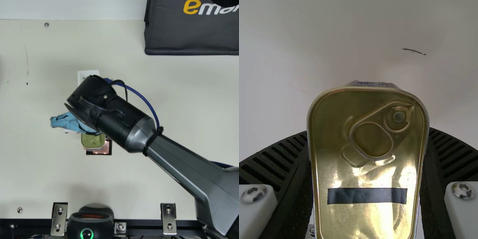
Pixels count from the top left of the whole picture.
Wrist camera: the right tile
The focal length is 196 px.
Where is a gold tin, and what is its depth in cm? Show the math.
Position in the image: (366, 175)
Endpoints: (310, 159), (422, 159)
Size in the image = 422 - 310 = 112 px
Real size ≈ 5.1 cm
Distance from the camera = focal length · real size / size in the image = 196 · 5.1 / 112 = 8.9 cm
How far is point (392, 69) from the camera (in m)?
0.193
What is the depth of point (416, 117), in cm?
8.6
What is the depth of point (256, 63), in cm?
20.3
